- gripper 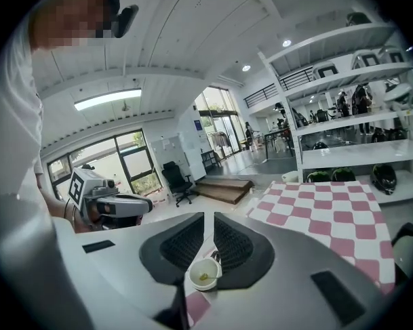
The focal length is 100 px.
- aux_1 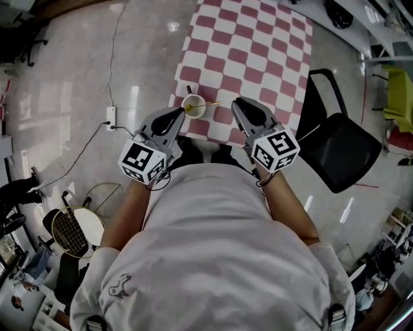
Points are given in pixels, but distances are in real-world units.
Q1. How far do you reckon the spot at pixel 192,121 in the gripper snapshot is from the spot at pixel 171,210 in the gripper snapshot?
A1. 3.33 meters

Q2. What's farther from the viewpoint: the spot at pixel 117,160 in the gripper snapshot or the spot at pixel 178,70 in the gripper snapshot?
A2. the spot at pixel 117,160 in the gripper snapshot

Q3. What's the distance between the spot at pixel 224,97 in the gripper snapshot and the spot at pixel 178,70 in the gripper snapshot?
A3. 5.10 meters

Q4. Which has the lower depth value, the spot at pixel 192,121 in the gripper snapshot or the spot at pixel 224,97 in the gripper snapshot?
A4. the spot at pixel 192,121 in the gripper snapshot

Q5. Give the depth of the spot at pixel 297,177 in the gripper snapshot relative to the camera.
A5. 1.14 meters

